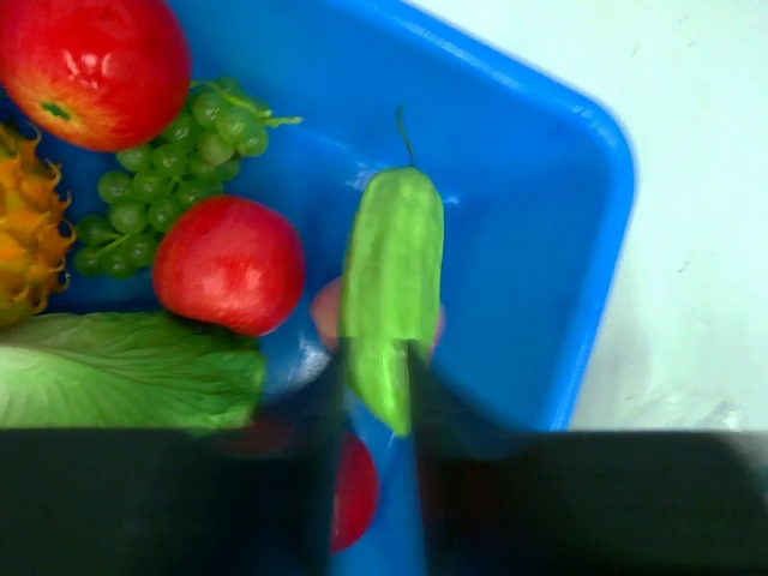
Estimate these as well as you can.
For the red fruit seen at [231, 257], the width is 0.07 m.
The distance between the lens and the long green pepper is 0.13 m.
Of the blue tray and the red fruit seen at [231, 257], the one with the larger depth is the blue tray.
